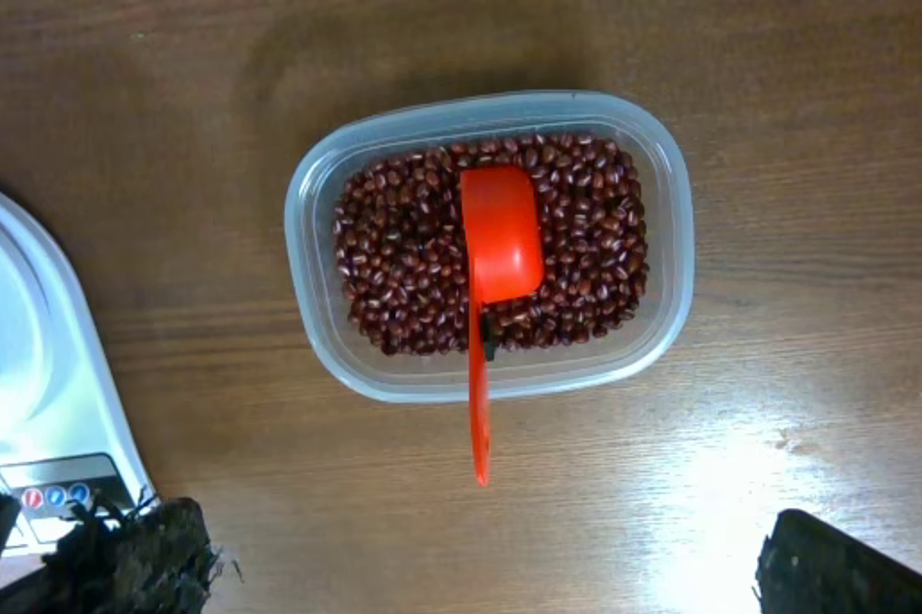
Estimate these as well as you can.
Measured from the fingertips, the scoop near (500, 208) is 0.160 meters away.
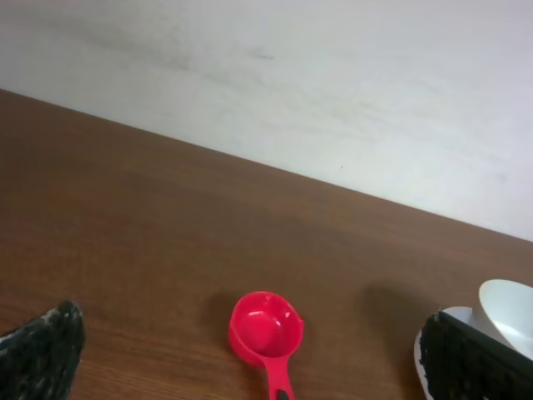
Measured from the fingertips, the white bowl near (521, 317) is 0.351 meters away.
